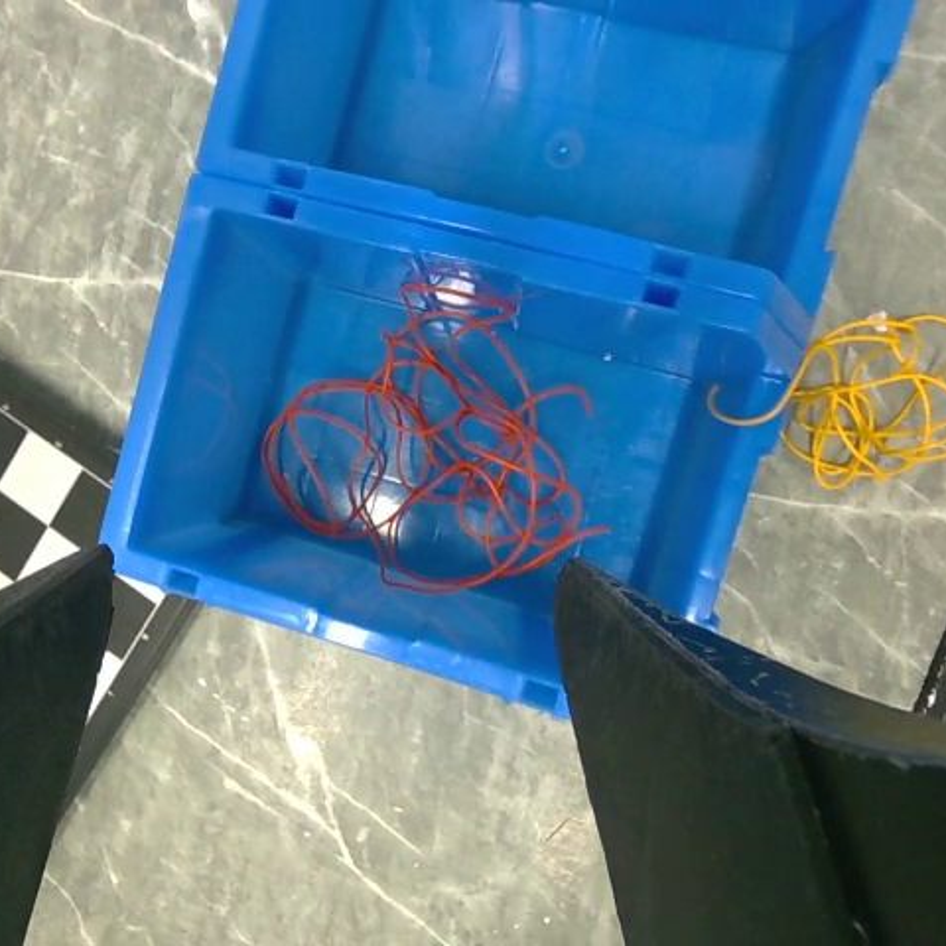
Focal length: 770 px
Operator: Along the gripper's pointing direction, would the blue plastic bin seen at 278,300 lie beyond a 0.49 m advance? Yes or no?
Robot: No
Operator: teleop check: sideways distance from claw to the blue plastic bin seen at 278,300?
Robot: Left 3.6 cm
